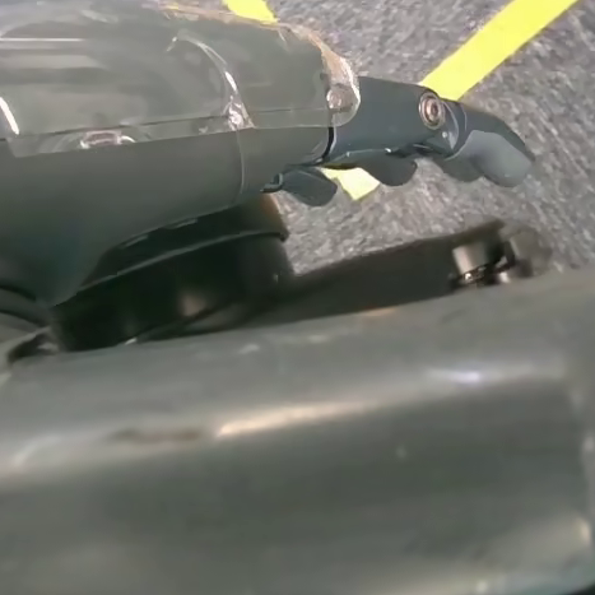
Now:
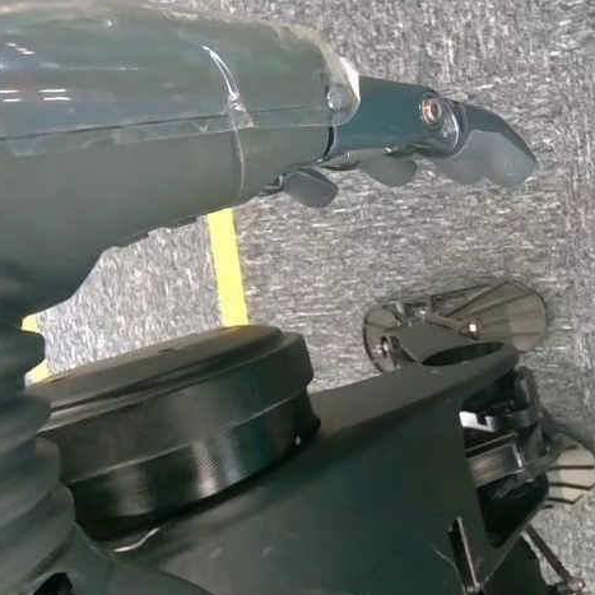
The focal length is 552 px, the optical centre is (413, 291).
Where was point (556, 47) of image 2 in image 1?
out of view
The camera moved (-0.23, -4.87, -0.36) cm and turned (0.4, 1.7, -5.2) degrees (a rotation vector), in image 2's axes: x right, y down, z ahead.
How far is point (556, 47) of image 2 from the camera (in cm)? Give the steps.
In image 1: out of view, so can't triangulate
Depth ~ 46.9 cm
